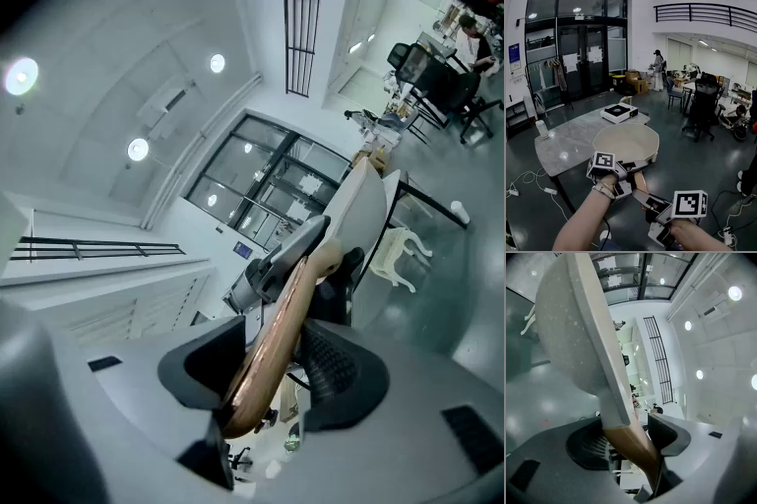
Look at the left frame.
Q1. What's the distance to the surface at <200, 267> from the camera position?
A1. Approximately 10.3 ft.

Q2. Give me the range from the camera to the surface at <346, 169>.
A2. Approximately 10.6 ft.

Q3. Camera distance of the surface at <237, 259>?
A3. Approximately 11.7 ft.

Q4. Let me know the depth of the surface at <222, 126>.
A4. Approximately 11.6 ft.

